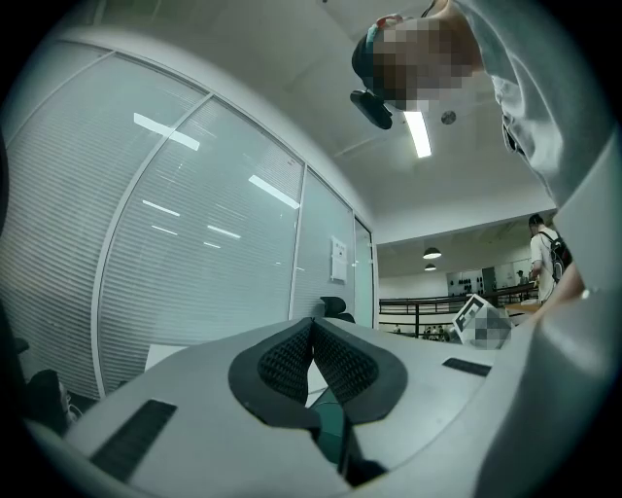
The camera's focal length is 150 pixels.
Tell me if the point at x=259, y=277 is farther away than the point at x=321, y=283. Answer yes or no.
no
depth from camera for the point at x=339, y=204
Use m.
2.10 meters
Checking: how far is the point at x=404, y=127 from my camera right now? Use m.
1.99 meters
Can you measure the point at x=321, y=283 to the point at x=259, y=277? Use m.
0.70 meters
Next, the distance between the point at x=176, y=268 and the point at x=363, y=231. Use m.
2.98 meters
Which object lies further away from the lens, the point at x=413, y=193 or the point at x=176, y=268?
the point at x=413, y=193
How far is the point at x=339, y=204 located from the point at x=413, y=193? Use m.
2.31 meters
Find the depth of the point at x=363, y=231. Use m.
2.93 meters
